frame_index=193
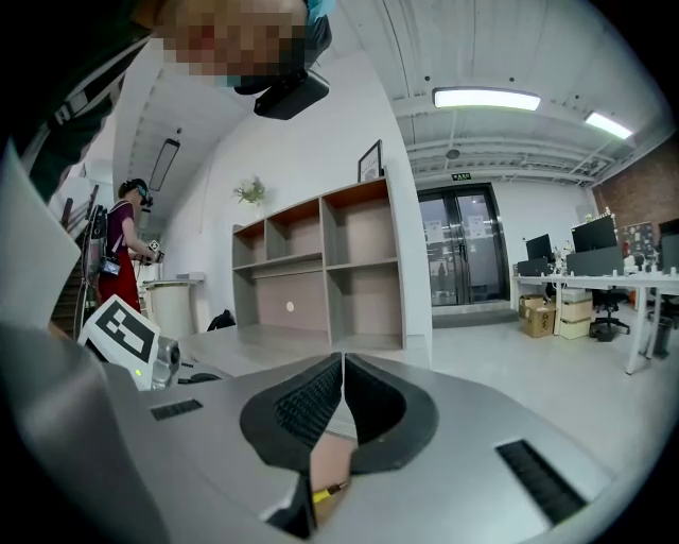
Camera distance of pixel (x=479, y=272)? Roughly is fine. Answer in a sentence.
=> The distance from the camera to pixel (x=479, y=272) comes out to 106 inches.
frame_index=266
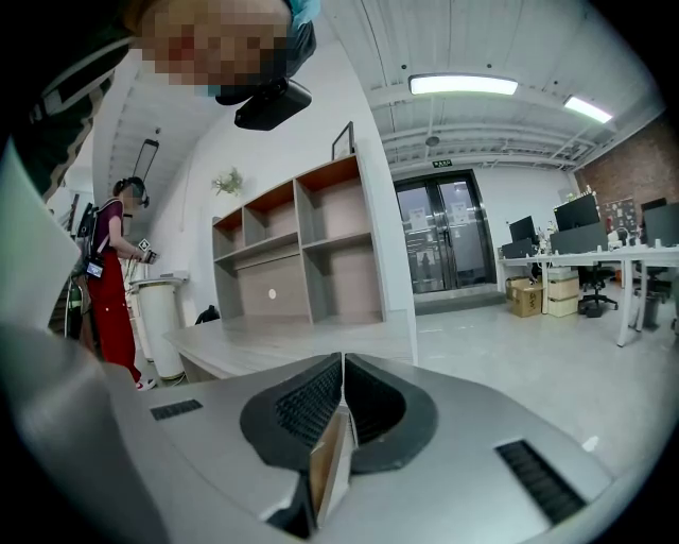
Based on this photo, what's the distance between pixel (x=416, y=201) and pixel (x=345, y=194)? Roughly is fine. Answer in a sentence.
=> As the crow flies, pixel (x=416, y=201) to pixel (x=345, y=194) is 123 inches.
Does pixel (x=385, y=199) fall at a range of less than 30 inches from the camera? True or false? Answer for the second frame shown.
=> True.
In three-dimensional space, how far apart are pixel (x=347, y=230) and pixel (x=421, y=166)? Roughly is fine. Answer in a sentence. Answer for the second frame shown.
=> Pixel (x=347, y=230) and pixel (x=421, y=166) are 118 inches apart.
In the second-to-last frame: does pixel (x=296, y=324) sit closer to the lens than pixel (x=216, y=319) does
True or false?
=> True.
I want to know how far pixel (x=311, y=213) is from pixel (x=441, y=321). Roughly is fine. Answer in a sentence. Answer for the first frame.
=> The distance separating pixel (x=311, y=213) and pixel (x=441, y=321) is roughly 122 inches.
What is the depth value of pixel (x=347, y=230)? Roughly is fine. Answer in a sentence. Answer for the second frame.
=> Pixel (x=347, y=230) lies at roughly 25 inches from the camera.
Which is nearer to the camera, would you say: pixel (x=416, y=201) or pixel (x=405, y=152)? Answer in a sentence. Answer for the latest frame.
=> Measured from the camera, the closer of pixel (x=416, y=201) and pixel (x=405, y=152) is pixel (x=405, y=152).
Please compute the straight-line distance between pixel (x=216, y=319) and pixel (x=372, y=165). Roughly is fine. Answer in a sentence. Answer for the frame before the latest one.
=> As the crow flies, pixel (x=216, y=319) to pixel (x=372, y=165) is 55 inches.
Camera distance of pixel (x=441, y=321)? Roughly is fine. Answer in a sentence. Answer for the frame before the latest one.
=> Along the camera's viewing axis, pixel (x=441, y=321) is 107 inches out.
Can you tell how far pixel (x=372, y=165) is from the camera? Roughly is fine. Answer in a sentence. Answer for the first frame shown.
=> Relative to the camera, pixel (x=372, y=165) sits at a depth of 22 inches.
